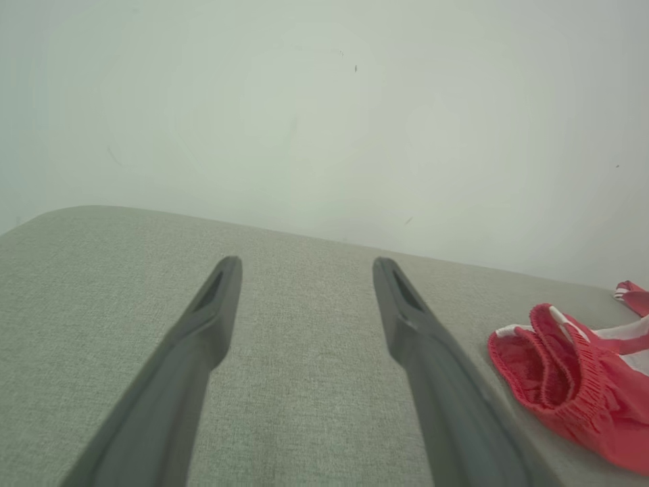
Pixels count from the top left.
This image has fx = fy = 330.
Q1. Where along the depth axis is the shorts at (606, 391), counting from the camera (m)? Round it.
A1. 0.24 m.

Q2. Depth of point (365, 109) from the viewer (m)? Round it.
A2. 0.59 m.

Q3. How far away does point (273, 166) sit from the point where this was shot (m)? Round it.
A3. 0.61 m.

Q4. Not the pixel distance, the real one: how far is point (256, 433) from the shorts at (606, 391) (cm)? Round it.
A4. 25 cm.

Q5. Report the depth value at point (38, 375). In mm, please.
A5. 190 mm.

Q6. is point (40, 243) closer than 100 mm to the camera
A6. No.

